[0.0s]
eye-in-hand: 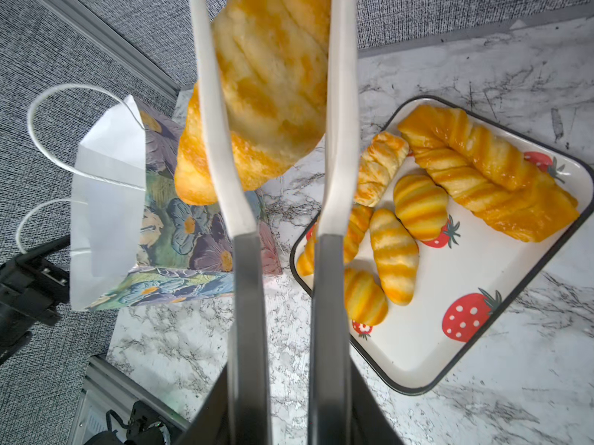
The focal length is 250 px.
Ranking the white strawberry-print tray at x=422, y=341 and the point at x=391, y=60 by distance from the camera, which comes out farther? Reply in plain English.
It's the point at x=391, y=60.
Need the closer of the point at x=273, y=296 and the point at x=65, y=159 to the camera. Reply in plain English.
Looks like the point at x=273, y=296.
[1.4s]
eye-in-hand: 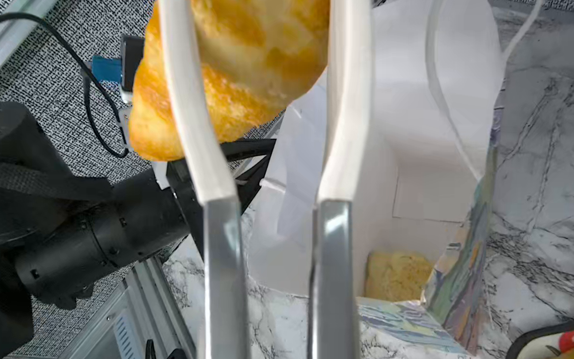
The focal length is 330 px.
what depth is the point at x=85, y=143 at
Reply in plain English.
That's 524 mm.
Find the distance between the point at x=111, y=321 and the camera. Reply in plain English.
About 652 mm.
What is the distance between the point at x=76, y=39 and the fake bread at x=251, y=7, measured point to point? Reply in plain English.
The distance is about 477 mm.
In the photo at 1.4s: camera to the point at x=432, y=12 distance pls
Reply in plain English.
Approximately 236 mm.
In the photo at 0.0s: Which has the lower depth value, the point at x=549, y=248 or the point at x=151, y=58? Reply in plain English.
The point at x=549, y=248.
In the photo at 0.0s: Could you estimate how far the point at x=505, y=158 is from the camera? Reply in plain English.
The point at x=505, y=158 sits about 320 mm away.
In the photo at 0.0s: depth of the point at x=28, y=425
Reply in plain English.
Depth: 560 mm.
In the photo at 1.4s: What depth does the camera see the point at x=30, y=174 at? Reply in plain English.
Approximately 174 mm.
